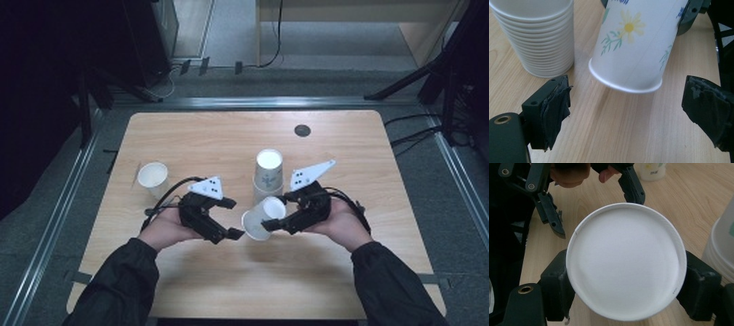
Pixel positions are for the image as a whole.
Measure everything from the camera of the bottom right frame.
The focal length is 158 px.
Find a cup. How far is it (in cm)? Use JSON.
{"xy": [627, 261], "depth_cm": 7.8}
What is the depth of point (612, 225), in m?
0.081
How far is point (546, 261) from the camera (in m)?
0.282
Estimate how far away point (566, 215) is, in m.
0.348
